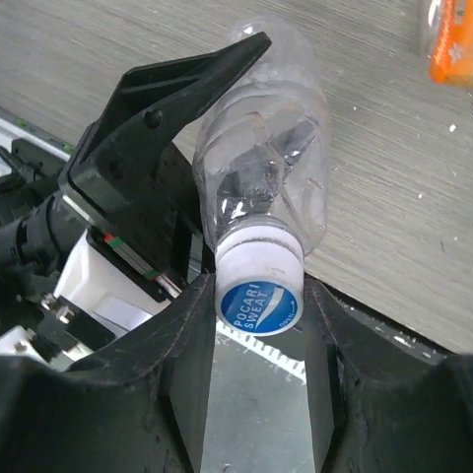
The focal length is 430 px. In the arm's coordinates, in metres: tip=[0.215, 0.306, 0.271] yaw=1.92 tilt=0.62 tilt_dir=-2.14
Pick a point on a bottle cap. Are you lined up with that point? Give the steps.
Bottle cap: pixel (259, 296)
Going straight down, the gripper lands at: (258, 286)
Gap right in the picture ≈ 0.006 m
Gap up in the picture ≈ 0.005 m (measured parallel to the ground, though from here the point appears below the landing spot)
Picture right, in the arm's axes = (cos(yaw), sin(yaw)) = (cos(1.92), sin(1.92)) = (-0.342, 0.940)
Picture up, in the arm's axes = (-sin(yaw), cos(yaw)) = (-0.940, -0.342)
Move = gap right × picture right + gap up × picture up = 0.006 × (-0.342, 0.940) + 0.005 × (-0.940, -0.342) = (-0.007, 0.004) m
Goal = tip + move = (0.215, 0.306) + (-0.007, 0.004) = (0.208, 0.310) m
Length of the move = √((-0.007)² + 0.004²) = 0.008 m
Lined up (within 0.02 m)? 0.008 < 0.02, so yes
